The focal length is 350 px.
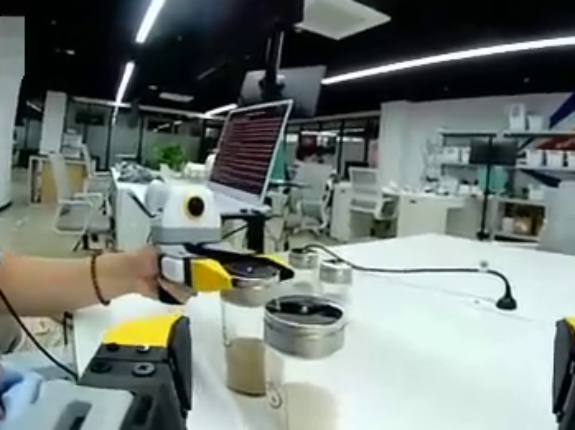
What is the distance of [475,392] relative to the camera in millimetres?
290

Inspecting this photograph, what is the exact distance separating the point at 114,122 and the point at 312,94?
4.854 meters

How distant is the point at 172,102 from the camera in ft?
18.109

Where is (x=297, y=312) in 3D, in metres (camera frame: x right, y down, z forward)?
(0.005, 0.066, 0.230)

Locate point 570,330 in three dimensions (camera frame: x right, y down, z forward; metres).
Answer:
(0.084, 0.041, 0.078)

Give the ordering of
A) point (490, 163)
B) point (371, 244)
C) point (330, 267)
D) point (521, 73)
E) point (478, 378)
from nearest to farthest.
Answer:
point (478, 378) → point (330, 267) → point (371, 244) → point (490, 163) → point (521, 73)

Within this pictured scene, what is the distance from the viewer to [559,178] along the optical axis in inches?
153.60

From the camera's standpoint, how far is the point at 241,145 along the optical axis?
911 millimetres

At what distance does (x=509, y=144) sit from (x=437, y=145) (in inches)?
78.41

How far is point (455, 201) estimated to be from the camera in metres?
3.780

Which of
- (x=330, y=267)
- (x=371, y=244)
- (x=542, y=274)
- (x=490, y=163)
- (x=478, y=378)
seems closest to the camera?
(x=478, y=378)

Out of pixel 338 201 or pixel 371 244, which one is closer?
pixel 371 244

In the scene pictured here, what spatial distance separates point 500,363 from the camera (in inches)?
13.27

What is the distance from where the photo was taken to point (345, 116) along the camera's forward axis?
5.893m

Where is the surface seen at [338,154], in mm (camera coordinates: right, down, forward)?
(862, -1038, 5825)

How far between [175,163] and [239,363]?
3141mm

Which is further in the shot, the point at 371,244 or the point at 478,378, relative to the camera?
the point at 371,244

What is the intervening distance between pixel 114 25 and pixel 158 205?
191.71 inches

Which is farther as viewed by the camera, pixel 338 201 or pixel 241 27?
pixel 338 201

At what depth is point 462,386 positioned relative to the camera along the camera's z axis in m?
0.308

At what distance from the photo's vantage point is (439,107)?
212.09 inches

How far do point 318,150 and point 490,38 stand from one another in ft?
10.953

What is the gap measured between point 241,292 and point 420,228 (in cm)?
371.1
